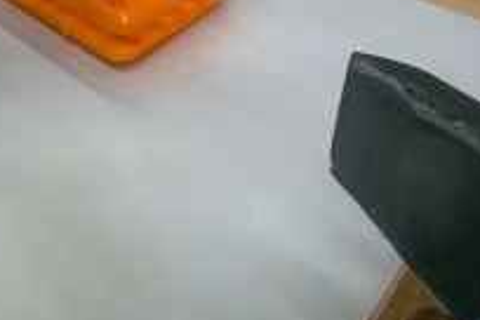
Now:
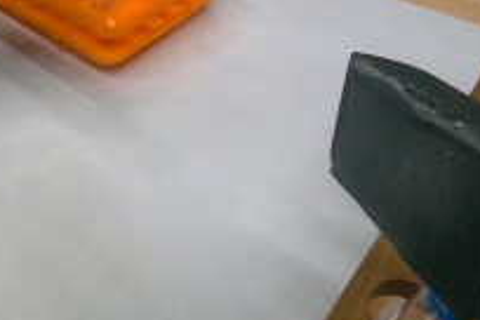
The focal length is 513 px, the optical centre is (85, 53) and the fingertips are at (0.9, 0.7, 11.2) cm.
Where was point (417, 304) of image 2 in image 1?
out of view
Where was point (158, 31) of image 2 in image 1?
[172, 28]
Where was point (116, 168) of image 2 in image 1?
[127, 168]
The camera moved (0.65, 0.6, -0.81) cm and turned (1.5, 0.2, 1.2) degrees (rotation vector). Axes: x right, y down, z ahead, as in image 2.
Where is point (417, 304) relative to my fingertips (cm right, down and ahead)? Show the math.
Same point in image 1: out of view, so can't triangulate
Depth by eye ≈ 13.9 cm
Right of the camera = (x - centre x) × depth / focal length = (417 - 85) × 13.9 / 513 = 9.0 cm
Down from the camera = (y - centre y) × depth / focal length = (304 - 53) × 13.9 / 513 = 6.8 cm
From the fingertips = (right, down, depth) - fingertips = (9.0, 6.8, 13.9) - (0.9, 0.7, 11.2) = (8.1, 6.1, 2.7) cm
Between the fingers? no
